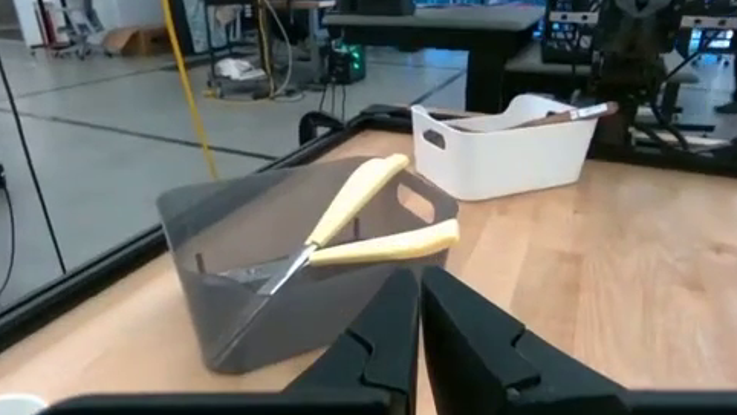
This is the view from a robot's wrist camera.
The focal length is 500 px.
**Question:** How far from the camera would you say the surface at (126, 207) is (m)? A rough figure will do. Answer in a sentence.
**Answer:** Its depth is about 2.54m.

**Question:** How far from the camera would you say the surface at (473, 39) is (m)? A rough figure will do. Answer in a sentence.
**Answer:** Its depth is about 1.04m.

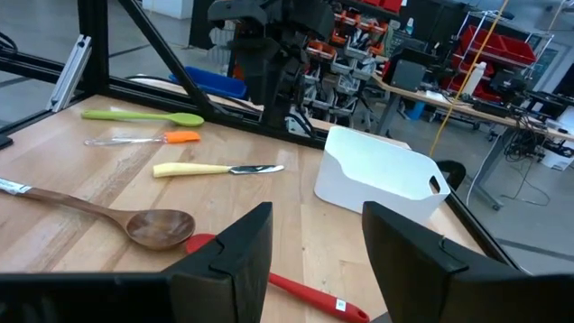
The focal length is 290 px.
**Question:** How far from the camera would you say the surface at (77, 115) is (m)? A rough figure will do. Answer in a sentence.
**Answer:** Its depth is about 0.50m.

**Question:** How far from the camera would you say the surface at (339, 93) is (m)? A rough figure will do. Answer in a sentence.
**Answer:** Its depth is about 2.25m.

